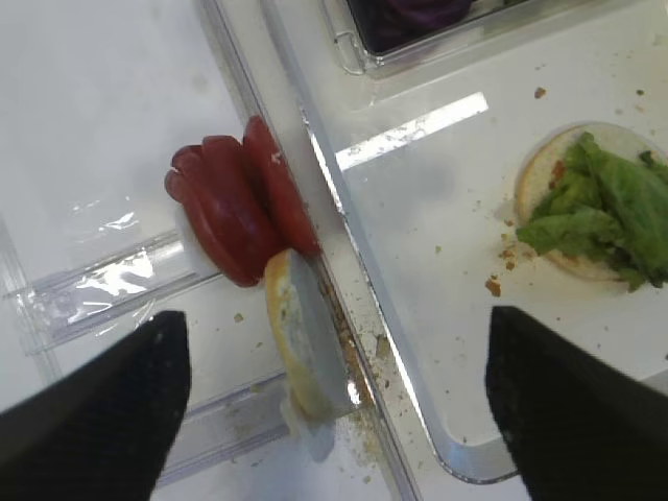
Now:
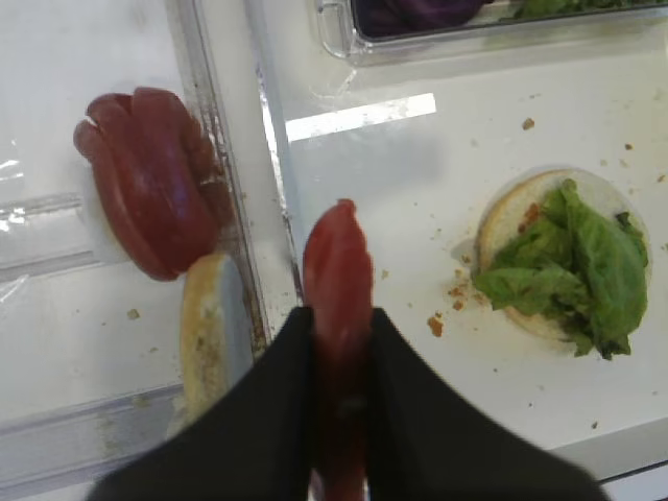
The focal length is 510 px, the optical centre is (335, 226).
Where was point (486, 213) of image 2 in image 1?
[519, 178]
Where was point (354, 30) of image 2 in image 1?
[364, 50]
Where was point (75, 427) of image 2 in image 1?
[209, 417]
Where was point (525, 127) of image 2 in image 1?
[537, 96]
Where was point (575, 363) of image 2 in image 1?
[632, 300]
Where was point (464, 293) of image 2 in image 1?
[514, 254]
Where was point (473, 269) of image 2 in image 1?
[516, 230]
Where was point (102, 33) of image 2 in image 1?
[175, 102]
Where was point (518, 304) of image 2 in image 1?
[560, 247]
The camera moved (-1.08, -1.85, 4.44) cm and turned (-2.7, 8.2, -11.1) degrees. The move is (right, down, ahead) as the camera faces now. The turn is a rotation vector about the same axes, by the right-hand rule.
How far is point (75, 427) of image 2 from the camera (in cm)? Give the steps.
Same point in image 1: (209, 417)
Lens distortion: small
Without the rotation = (209, 417) rotated by (2.7, -8.2, 11.1) degrees = (97, 363)
Shift in y = 363 - 427 = -64 px
Pixels from centre = 363 - 226 = 137 px
Depth = (focal length · move down - pixels from centre · move ahead) / shift = (510 · (-1.85) - 137 · 4.44) / (-64) = (-943.5 - 608.28) / (-64) = -1551.78 / (-64) = 24.2 cm
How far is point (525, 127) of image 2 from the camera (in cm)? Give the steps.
Same point in image 1: (537, 96)
Lens distortion: small
Without the rotation = (537, 96) rotated by (2.7, -8.2, 11.1) degrees = (481, 110)
Shift in x = 481 - 525 = -44 px
Pixels from centre = 481 - 335 = 146 px
Depth = (focal length · move right - pixels from centre · move ahead) / shift = (510 · (-1.08) - 146 · 4.44) / (-44) = (-550.8 - 648.24) / (-44) = -1199.04 / (-44) = 27.3 cm
